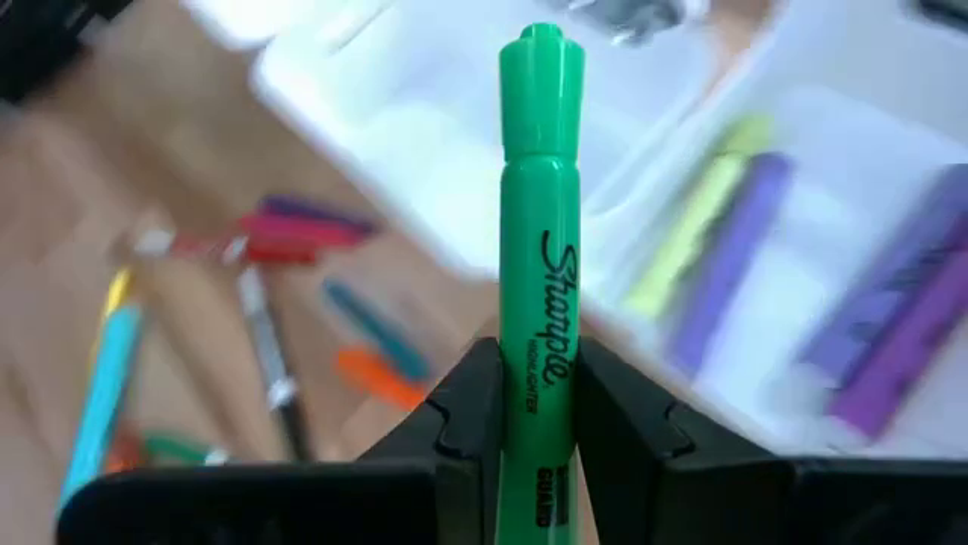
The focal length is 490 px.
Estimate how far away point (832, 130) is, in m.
0.248
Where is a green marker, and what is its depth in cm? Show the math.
Pixel: (542, 61)
Edges: (500, 284), (577, 284)
Span in the image = 577 - 500 = 77 px
Actual span ≈ 1.5 cm
Depth = focal length * actual span / span in the image = 490 * 1.5 / 77 = 9.5 cm
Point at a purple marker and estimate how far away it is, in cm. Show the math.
Pixel: (744, 227)
Edges: (678, 363), (779, 155)
Span in the image = sqrt((779 - 678)^2 + (363 - 155)^2) = 231 px
Actual span ≈ 11.0 cm
Depth = focal length * actual span / span in the image = 490 * 11.0 / 231 = 23.3 cm
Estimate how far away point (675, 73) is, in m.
0.283
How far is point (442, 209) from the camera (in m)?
0.289
